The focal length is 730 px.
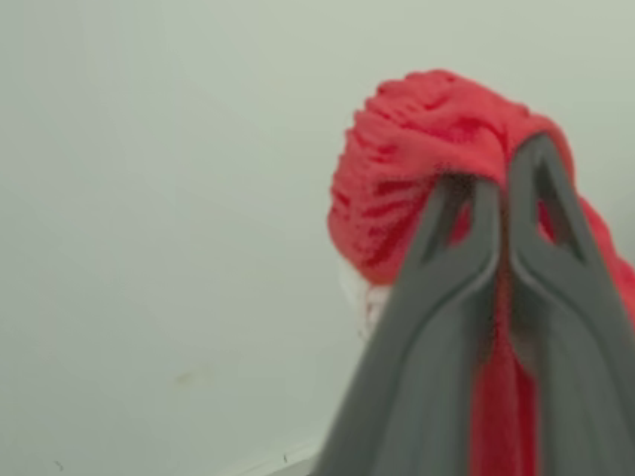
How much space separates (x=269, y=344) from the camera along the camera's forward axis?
67.3cm

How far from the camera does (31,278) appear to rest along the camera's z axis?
0.58 metres

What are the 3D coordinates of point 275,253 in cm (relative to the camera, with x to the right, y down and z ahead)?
(-3.2, 1.2, 63.2)

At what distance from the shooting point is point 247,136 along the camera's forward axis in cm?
57.5

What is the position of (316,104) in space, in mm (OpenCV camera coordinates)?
(-2, -104, 577)

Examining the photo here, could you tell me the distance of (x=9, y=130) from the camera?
52.8cm

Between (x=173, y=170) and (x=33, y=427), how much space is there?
0.770ft

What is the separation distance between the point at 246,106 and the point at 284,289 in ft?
0.56

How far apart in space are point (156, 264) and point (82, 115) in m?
0.13

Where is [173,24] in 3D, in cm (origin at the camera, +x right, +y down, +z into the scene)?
(-10.0, -14.9, 52.0)

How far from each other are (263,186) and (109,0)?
0.593 ft

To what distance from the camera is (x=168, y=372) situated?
657mm

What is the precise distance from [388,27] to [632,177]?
0.33 meters

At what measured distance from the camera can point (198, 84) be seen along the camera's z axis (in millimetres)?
545

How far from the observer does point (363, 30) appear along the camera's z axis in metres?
0.56

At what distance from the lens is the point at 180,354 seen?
2.141 feet

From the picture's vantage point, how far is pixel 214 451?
2.333 ft
